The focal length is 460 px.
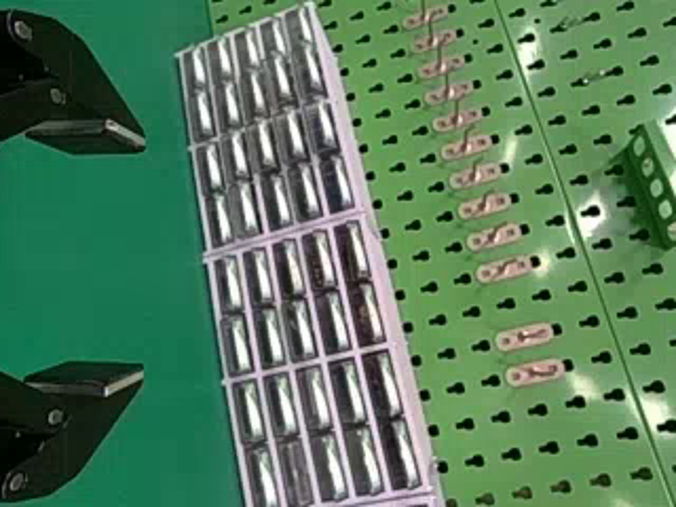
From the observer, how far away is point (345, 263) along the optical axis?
56.2 centimetres

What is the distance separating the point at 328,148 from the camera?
581 mm

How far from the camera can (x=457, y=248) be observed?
2.290 ft

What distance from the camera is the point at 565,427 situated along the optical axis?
60.6 cm

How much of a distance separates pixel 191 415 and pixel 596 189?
62.1cm

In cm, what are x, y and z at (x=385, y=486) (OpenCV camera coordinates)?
(5.3, 25.9, 50.1)

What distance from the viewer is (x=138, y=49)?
58.9cm

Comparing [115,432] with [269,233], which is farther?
[269,233]

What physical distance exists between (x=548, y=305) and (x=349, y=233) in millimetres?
309

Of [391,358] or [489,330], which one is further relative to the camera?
[489,330]

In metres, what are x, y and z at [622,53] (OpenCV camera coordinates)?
(0.429, -0.302, 0.683)

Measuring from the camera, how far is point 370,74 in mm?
777

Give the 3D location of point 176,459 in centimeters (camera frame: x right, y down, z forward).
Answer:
(-16.6, 21.1, 46.3)

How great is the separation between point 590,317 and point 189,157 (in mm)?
605

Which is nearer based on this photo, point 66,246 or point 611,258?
point 66,246

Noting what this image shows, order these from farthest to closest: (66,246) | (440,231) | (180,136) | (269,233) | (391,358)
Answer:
(440,231)
(180,136)
(269,233)
(391,358)
(66,246)

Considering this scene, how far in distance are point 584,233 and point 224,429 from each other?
555mm

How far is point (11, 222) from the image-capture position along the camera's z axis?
1.129 feet

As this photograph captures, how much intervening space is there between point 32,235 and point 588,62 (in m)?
0.76

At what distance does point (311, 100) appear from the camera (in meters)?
0.59

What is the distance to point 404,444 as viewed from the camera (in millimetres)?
500

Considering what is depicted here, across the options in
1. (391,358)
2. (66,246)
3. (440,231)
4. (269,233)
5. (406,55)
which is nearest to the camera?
(66,246)

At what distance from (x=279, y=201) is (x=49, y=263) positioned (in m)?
0.28
